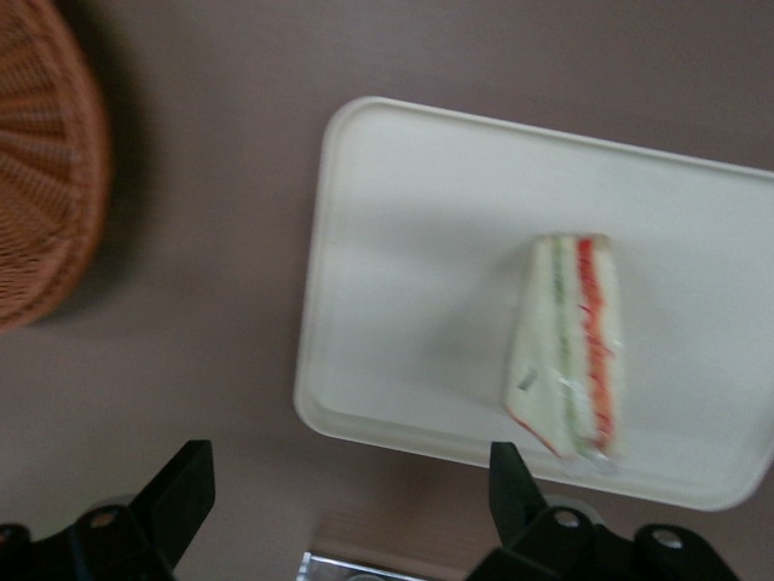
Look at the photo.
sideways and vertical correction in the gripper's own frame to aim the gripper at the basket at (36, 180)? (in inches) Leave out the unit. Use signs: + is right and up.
(-9.4, 4.1)
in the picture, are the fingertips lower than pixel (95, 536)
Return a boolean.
False
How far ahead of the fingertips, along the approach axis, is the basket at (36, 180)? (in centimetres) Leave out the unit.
19.1
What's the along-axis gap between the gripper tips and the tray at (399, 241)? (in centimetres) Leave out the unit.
18.8
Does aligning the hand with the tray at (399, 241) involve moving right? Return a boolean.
True
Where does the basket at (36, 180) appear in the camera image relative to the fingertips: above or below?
Above
